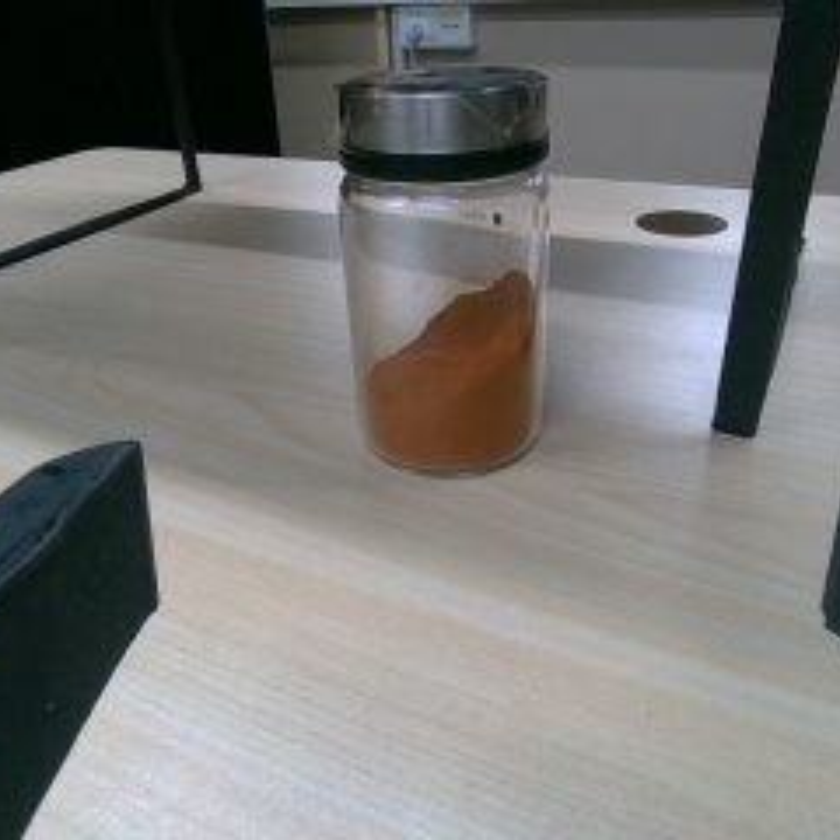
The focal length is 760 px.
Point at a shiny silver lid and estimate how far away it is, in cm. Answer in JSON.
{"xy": [439, 110], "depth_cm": 19.4}
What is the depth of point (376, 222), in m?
0.214
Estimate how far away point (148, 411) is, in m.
0.301
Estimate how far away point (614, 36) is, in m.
1.443
